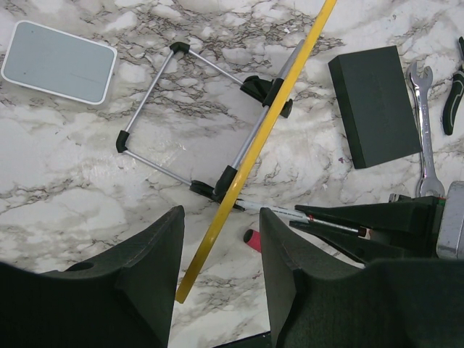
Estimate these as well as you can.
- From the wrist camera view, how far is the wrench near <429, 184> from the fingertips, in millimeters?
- 418 mm
